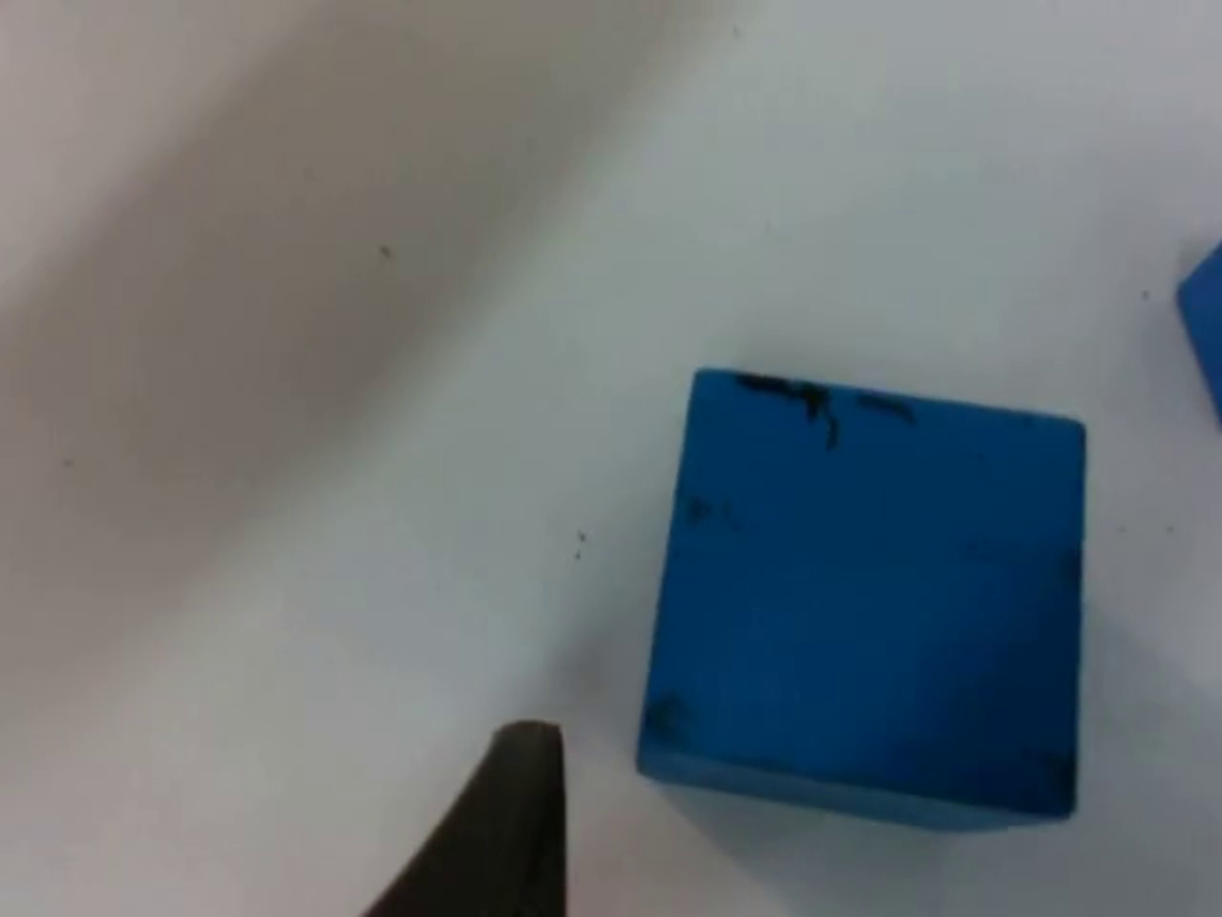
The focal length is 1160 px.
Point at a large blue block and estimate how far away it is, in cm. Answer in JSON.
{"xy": [867, 635], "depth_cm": 13.8}
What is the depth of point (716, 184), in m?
0.22
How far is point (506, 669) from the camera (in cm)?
18.6
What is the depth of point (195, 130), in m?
0.22
